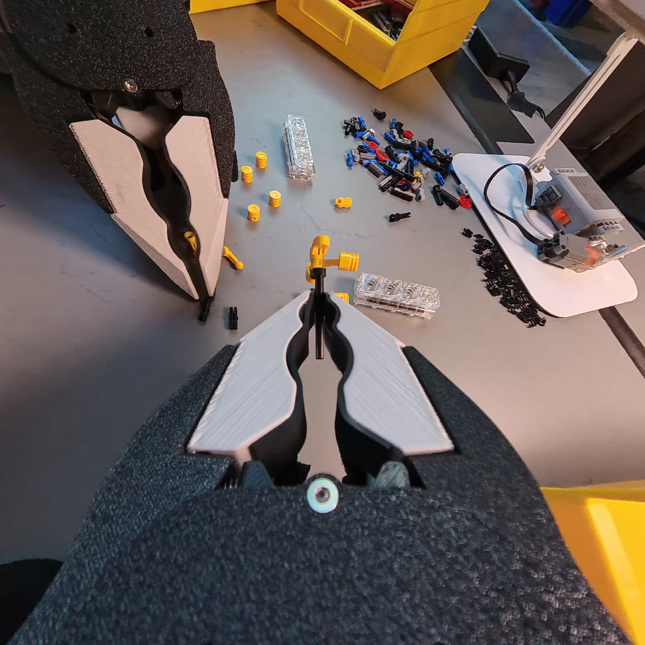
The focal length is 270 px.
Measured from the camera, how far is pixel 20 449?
0.135 m

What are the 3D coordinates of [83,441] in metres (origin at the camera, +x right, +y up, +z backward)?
(-0.125, -0.063, -0.142)

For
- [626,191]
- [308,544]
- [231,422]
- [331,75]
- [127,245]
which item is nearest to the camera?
[308,544]

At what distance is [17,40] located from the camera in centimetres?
11.2

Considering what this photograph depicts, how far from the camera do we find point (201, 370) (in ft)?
0.282

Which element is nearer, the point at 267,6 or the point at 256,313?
the point at 256,313

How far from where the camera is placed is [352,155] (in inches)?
11.14

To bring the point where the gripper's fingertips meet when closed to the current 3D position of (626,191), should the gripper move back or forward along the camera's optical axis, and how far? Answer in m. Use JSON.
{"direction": "forward", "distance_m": 1.747}

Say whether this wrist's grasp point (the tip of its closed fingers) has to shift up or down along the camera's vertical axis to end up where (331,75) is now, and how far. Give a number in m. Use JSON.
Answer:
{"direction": "up", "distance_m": 0.302}

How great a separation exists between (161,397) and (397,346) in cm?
14.1

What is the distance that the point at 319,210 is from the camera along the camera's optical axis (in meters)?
0.249

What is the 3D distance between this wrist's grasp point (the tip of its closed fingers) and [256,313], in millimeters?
64

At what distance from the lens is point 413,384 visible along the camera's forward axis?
0.081m

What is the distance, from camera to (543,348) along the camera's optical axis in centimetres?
24.3

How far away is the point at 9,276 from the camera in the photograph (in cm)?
16.5

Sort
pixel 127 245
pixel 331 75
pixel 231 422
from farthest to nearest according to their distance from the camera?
1. pixel 331 75
2. pixel 127 245
3. pixel 231 422

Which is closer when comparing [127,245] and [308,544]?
[308,544]

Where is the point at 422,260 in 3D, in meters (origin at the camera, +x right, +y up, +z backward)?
(0.093, 0.058, -0.253)

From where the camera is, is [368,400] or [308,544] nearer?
[308,544]

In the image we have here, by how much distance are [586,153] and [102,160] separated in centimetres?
288.6

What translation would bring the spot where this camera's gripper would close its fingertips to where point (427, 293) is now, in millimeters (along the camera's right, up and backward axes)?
(83, 9, -61)

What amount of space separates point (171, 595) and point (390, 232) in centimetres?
26.7

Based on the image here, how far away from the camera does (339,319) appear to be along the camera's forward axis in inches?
4.42

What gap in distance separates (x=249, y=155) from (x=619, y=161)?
8.489ft

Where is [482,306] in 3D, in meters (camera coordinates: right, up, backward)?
(0.146, 0.015, -0.247)

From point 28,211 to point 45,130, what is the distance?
9.4cm

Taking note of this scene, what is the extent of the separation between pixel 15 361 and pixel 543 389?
36.3 centimetres
